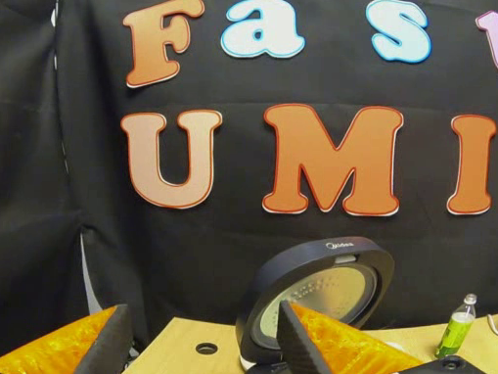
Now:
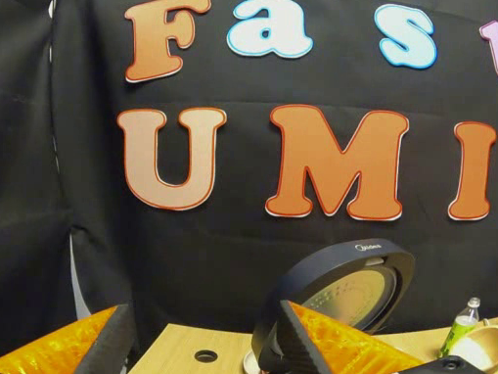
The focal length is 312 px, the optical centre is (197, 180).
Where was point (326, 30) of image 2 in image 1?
[318, 29]
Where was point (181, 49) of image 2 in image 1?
[177, 53]
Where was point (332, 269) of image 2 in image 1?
[298, 267]
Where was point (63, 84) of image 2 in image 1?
[68, 91]
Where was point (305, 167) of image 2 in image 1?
[300, 165]
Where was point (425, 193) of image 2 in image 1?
[422, 187]
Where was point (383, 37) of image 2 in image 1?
[375, 33]
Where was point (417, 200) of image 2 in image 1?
[414, 194]
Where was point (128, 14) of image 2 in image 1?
[126, 21]
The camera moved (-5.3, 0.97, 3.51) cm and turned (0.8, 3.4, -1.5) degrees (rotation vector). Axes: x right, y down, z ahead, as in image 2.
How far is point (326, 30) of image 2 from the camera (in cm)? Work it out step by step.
Match in image 1: (318, 29)
Lens distortion: too large to triangulate
Estimated depth ≈ 73.3 cm
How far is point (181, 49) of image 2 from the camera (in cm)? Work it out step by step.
Match in image 1: (177, 53)
Lens distortion: too large to triangulate
Estimated depth ≈ 86.0 cm
